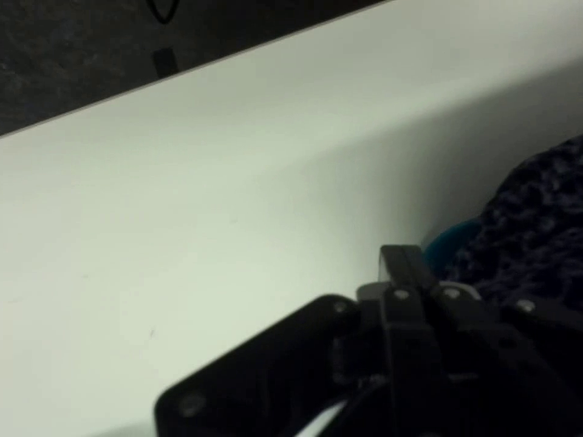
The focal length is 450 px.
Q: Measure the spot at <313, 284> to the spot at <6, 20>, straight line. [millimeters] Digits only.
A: 1139
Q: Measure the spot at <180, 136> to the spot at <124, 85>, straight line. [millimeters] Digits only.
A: 938
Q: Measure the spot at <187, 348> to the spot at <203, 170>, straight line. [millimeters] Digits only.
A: 131
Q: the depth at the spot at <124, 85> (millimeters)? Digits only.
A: 1113
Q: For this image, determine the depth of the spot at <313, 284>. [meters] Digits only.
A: 0.303
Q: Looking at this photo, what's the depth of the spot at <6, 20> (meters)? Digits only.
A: 1.071
